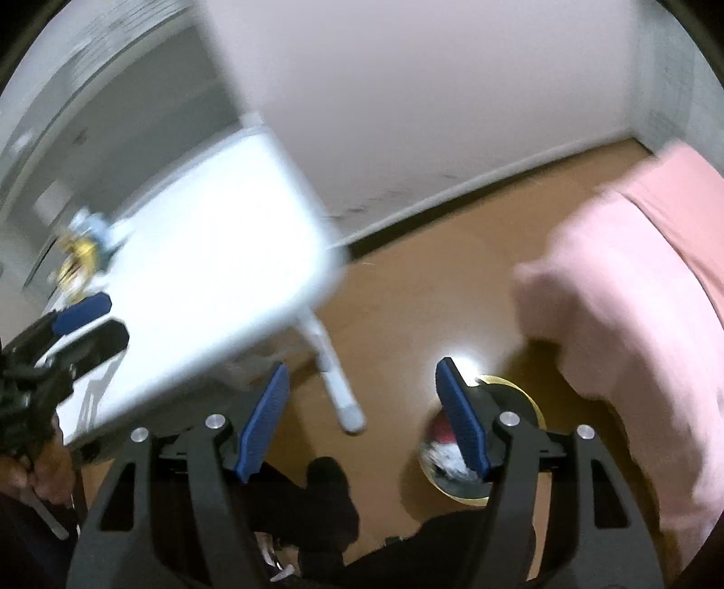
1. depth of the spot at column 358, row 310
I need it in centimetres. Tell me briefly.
95.1cm.
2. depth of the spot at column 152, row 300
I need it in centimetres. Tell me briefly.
20.8cm.
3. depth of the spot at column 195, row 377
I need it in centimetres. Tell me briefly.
15.8cm.
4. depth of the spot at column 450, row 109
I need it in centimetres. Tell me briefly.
74.6cm.
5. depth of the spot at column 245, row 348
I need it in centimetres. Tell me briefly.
16.3cm.
